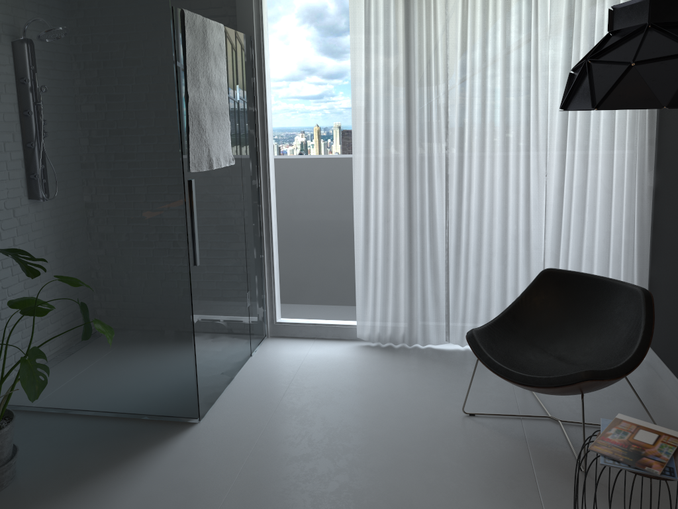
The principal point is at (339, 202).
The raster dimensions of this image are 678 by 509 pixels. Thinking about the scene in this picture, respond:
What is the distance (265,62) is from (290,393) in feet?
6.99

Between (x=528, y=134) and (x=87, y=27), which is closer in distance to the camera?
(x=87, y=27)

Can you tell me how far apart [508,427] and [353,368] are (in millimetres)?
1056

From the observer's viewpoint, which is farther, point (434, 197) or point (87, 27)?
point (434, 197)

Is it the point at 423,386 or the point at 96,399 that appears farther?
the point at 423,386

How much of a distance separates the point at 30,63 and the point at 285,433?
2.25m

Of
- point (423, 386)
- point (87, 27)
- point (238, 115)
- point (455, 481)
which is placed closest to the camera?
point (455, 481)

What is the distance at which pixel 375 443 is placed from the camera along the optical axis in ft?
9.28

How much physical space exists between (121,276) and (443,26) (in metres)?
2.37

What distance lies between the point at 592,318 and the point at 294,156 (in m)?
2.13

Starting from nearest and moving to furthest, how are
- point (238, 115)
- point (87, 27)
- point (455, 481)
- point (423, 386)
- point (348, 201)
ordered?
1. point (455, 481)
2. point (87, 27)
3. point (423, 386)
4. point (238, 115)
5. point (348, 201)

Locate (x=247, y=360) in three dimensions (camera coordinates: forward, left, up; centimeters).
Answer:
(381, 60, -103)

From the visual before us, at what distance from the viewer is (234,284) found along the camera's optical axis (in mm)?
3563

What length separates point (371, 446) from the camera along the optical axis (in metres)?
2.80

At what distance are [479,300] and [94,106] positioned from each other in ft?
8.50

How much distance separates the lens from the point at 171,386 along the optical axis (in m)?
3.06

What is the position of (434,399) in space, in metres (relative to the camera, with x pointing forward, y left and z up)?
(3.24, -0.53, -1.09)

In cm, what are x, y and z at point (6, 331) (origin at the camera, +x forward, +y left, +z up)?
(319, 181, -71)

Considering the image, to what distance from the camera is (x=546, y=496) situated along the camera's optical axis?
7.90 ft

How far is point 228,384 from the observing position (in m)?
3.48

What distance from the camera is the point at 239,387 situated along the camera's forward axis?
345 centimetres

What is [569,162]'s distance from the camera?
3633 millimetres

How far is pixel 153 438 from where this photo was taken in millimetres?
2923
